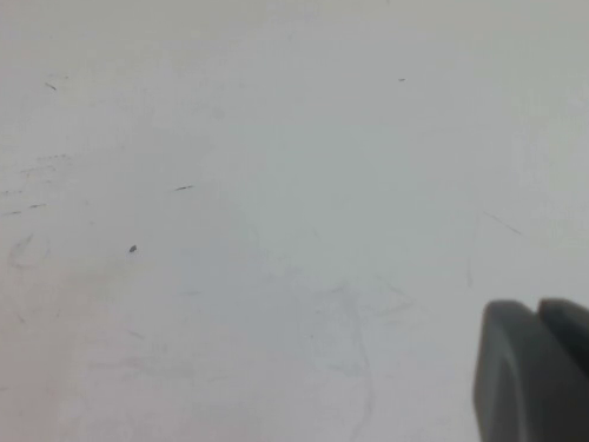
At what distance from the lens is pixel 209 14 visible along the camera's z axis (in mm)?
511

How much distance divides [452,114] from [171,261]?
166 mm

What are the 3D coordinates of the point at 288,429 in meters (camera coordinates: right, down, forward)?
(-0.002, 0.073, 0.251)

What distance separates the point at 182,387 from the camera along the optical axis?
0.891 feet

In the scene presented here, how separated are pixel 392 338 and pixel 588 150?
14.2 cm

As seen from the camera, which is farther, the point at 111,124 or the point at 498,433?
the point at 111,124

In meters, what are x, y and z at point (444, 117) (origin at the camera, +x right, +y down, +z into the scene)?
(0.078, -0.054, 0.378)

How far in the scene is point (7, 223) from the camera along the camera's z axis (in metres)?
0.365

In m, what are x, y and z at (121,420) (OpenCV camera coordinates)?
(-0.064, 0.074, 0.264)

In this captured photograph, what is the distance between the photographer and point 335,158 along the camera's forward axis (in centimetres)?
36.5

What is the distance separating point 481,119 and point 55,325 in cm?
23.0

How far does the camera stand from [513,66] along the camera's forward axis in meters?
0.404

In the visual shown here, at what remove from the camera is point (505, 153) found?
1.143 ft

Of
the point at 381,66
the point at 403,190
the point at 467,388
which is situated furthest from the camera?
the point at 381,66

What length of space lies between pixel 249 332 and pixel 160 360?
0.121 ft

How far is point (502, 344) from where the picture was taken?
0.105m

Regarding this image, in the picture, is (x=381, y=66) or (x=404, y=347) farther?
(x=381, y=66)

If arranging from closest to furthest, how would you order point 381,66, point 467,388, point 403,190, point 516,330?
point 516,330
point 467,388
point 403,190
point 381,66

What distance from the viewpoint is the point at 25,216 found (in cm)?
36.7

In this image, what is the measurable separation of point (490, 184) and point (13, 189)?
0.249m

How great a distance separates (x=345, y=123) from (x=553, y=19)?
15.0 centimetres

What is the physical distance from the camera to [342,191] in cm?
34.5

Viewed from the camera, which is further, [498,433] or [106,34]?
[106,34]
